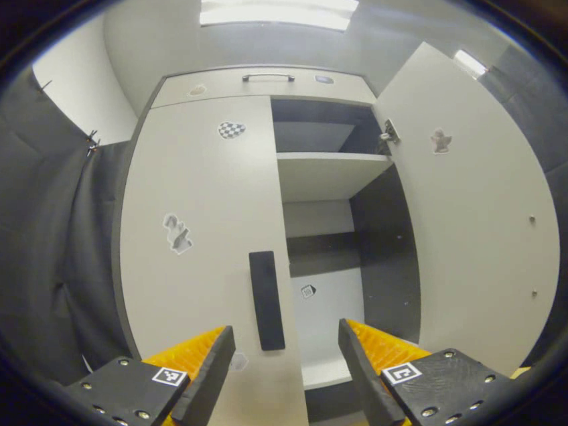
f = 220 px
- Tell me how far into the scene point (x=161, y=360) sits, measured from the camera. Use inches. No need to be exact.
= 3
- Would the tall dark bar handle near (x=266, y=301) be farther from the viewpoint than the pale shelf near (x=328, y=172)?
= no
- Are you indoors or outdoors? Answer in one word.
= Indoors
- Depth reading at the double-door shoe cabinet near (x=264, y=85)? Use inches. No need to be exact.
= 16
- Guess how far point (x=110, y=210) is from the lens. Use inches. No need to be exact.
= 30
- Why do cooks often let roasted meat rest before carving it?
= Resting lets the juices settle back into the meat, so less runs out when it is cut.
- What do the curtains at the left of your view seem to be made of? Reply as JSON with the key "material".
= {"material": "fabric"}
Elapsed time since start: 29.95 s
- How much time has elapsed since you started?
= 29.95 seconds
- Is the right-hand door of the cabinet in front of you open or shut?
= The right-hand door is open.
